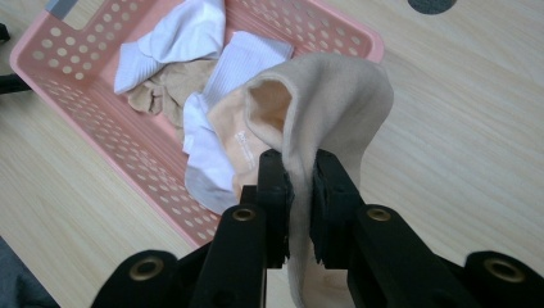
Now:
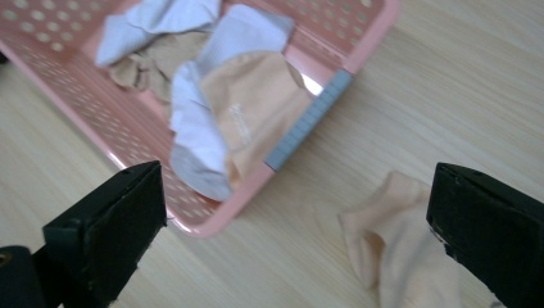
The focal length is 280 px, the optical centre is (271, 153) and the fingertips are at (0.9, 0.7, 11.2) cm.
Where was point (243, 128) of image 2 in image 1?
[248, 153]
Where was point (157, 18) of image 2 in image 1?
[166, 48]
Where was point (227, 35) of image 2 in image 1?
[232, 62]
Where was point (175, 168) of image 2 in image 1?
[189, 188]
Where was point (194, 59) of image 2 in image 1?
[202, 89]
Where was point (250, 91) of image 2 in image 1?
[254, 119]
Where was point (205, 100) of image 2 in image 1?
[214, 128]
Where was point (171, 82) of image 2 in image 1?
[182, 109]
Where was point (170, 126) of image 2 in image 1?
[183, 148]
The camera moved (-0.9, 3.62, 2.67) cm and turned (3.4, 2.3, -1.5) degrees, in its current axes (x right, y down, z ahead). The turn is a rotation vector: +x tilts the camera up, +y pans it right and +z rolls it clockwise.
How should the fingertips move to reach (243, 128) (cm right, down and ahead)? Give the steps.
In image 1: (248, 153)
Lens distortion: small
Corrected for the turn = (248, 153) rotated by (-3.4, -2.3, 1.5) degrees = (236, 169)
Disparity in y = 169 − 128 = 41 px
Pixels from centre = 169 − 153 = 16 px
Depth = (focal length × move down − pixels from centre × move ahead) / disparity = (280 × 3.62 − 16 × 2.67) / 41 = (1013.6 − 42.72) / 41 = 970.88 / 41 = 23.7 cm
Right of the camera = (x − centre x) × depth / focal length = (243 − 271) × 23.7 / 280 = -2.4 cm
Down from the camera = (y − centre y) × depth / focal length = (128 − 153) × 23.7 / 280 = -2.1 cm
Offset = (right, down, depth) − fingertips = (-2.4, -2.1, 23.7) − (0.9, 0.7, 11.2) = (-3.3, -2.8, 12.5) cm
Between the fingers? no
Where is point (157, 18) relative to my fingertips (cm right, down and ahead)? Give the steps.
In image 1: (166, 48)
Lens distortion: small
Corrected for the turn = (166, 48) rotated by (-3.4, -2.3, 1.5) degrees = (158, 62)
Disparity in y = 62 − 18 = 44 px
Pixels from centre = 62 − 153 = -91 px
Depth = (focal length × move down − pixels from centre × move ahead) / disparity = (280 × 3.62 − (-91) × 2.67) / 44 = (1013.6 − (-242.97)) / 44 = 1256.57 / 44 = 28.6 cm
Right of the camera ≈ -11.8 cm
Down from the camera ≈ -13.9 cm
Offset = (right, down, depth) − fingertips = (-11.8, -13.9, 28.6) − (0.9, 0.7, 11.2) = (-12.7, -14.6, 17.4) cm
Between the fingers? no
